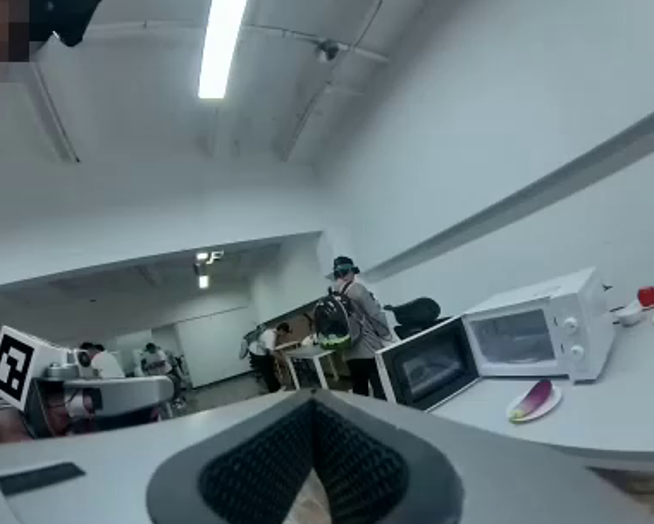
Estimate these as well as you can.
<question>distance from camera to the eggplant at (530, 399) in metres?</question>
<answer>about 0.53 m</answer>
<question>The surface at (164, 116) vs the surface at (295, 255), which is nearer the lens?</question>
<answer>the surface at (164, 116)</answer>
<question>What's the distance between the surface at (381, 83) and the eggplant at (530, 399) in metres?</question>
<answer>about 2.64 m</answer>
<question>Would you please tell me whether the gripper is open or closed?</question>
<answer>The gripper is closed, with its two fingers meeting at the tips.</answer>
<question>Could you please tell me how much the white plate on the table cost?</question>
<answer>I'm sorry, but I can't tell the plate's price from this photo.</answer>
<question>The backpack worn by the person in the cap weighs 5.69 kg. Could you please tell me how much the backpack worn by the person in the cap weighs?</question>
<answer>The backpack weighs 5.69 kg.</answer>
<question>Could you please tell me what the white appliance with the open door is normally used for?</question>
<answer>It is a microwave oven, which is normally used for heating or cooking food.</answer>
